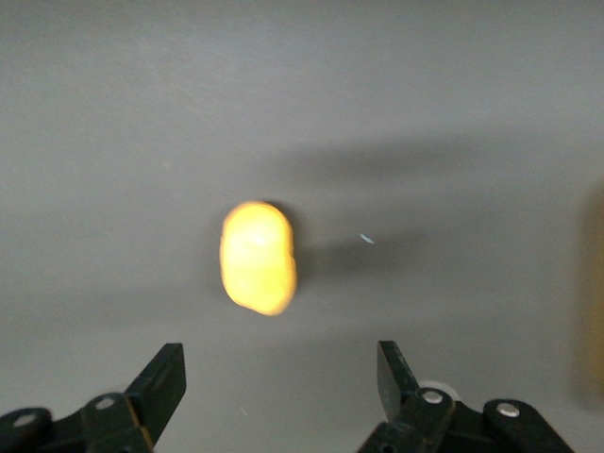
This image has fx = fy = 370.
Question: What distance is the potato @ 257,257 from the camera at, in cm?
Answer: 27.4 centimeters

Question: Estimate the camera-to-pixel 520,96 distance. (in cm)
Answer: 28.6 centimeters

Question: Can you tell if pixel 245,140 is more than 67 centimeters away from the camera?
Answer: no

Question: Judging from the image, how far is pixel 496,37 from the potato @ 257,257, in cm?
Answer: 24.5 centimeters

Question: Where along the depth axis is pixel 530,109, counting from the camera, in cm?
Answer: 28.9 centimeters

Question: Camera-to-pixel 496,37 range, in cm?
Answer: 27.3 centimeters

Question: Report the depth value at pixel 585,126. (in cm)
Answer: 29.3 centimeters

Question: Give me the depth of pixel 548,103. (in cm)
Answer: 28.8 centimeters

